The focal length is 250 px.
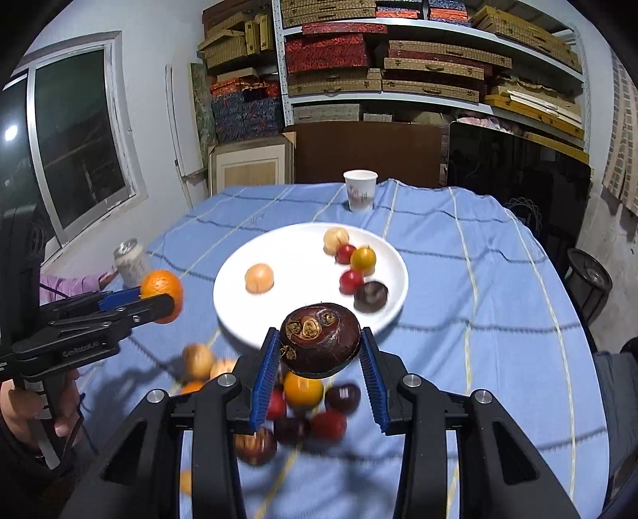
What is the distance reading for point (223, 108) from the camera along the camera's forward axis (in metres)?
1.347

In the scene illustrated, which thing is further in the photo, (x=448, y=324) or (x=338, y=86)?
(x=338, y=86)

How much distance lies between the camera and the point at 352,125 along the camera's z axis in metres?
1.165

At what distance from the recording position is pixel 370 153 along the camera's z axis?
121.0 centimetres

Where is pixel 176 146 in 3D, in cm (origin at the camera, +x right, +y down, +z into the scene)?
(-92.1, -80.3, 122.6)

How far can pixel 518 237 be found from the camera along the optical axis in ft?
1.268

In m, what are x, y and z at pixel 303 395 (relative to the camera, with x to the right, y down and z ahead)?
(-0.015, 0.107, 0.194)

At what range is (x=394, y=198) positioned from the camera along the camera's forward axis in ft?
1.875

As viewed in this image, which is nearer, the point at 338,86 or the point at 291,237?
the point at 291,237

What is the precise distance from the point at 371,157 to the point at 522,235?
100.5 cm

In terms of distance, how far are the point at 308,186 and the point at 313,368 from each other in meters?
0.643

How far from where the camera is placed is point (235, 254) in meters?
0.364

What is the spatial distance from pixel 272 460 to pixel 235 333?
5.28 inches

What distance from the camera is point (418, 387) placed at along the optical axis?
0.070 m

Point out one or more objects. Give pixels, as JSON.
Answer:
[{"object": "dark brown water chestnut", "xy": [320, 339]}]

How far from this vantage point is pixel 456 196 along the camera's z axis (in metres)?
0.550

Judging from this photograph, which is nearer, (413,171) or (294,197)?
(294,197)

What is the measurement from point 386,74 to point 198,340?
1415 millimetres
